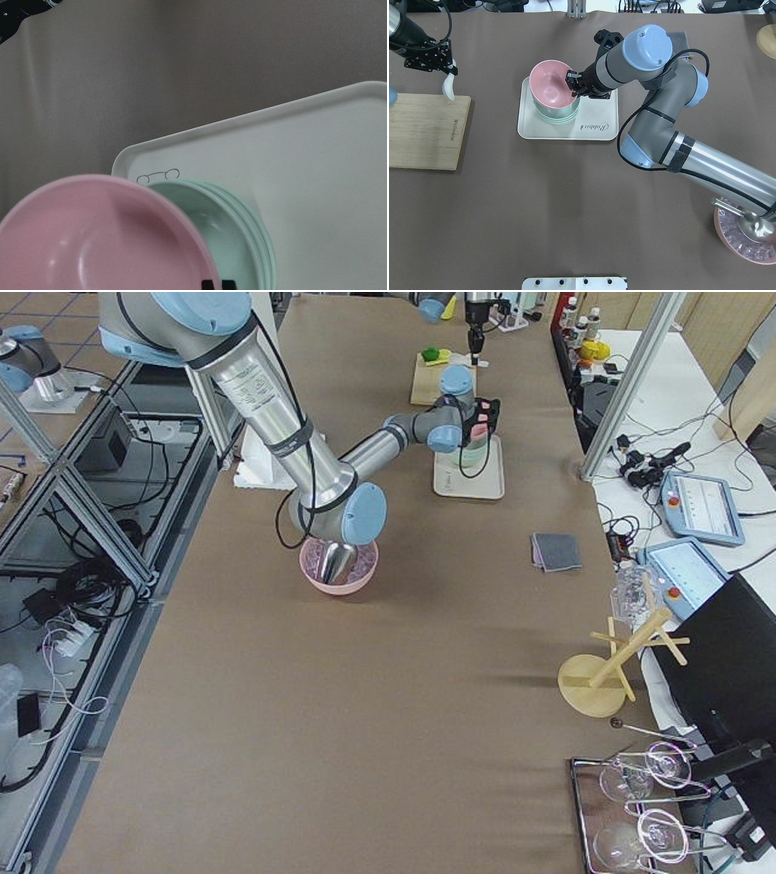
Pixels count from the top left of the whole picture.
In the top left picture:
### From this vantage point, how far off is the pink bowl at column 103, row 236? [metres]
The camera is 0.204 m from the pink bowl at column 103, row 236.

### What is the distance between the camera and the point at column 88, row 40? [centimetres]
Roughly 41.2 cm from the viewpoint.

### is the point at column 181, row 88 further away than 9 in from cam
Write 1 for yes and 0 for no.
1

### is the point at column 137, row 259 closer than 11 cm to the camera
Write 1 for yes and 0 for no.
0

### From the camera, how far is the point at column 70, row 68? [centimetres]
Its depth is about 42.5 cm.

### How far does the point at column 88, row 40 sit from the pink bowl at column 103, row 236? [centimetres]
My estimate is 31.7 cm.

